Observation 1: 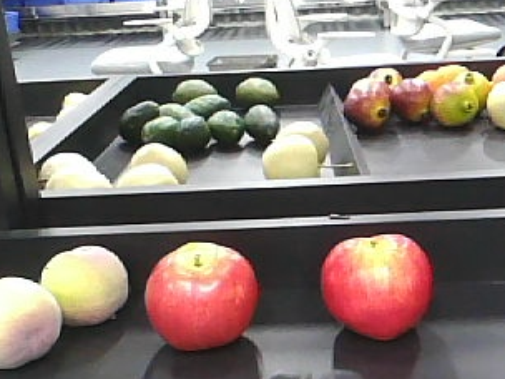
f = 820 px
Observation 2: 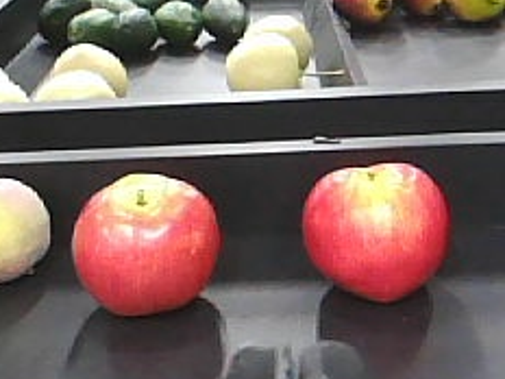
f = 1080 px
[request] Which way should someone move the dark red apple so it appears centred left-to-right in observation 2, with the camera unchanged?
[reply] left
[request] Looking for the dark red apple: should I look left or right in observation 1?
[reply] right
